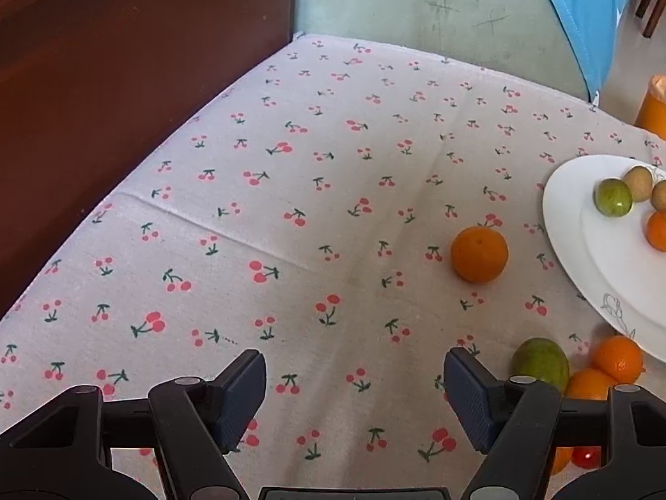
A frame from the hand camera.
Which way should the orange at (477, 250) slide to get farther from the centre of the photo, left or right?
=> right
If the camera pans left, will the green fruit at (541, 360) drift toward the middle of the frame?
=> no
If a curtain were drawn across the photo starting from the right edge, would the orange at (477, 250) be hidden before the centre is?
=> yes
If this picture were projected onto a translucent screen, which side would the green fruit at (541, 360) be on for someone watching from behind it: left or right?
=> left
